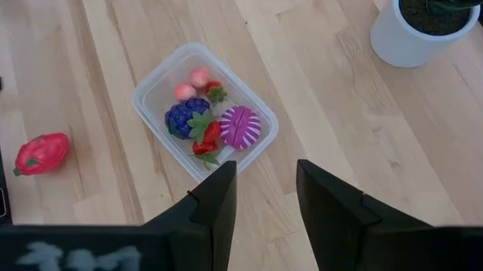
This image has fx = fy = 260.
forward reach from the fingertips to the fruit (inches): 8.4
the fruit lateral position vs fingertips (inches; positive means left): +10.7
